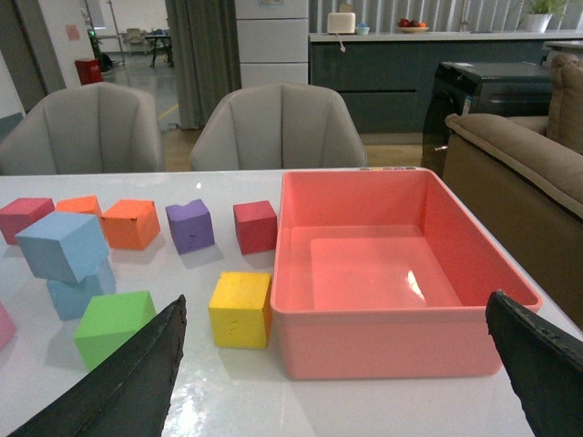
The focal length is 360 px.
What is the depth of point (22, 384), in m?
0.378
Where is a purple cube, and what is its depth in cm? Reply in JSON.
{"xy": [191, 225], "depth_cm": 55.9}
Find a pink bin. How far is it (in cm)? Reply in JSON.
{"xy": [387, 275], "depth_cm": 52.1}
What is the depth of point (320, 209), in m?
0.622
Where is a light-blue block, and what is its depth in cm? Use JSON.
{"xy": [64, 246], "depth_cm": 39.1}
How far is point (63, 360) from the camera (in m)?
0.404
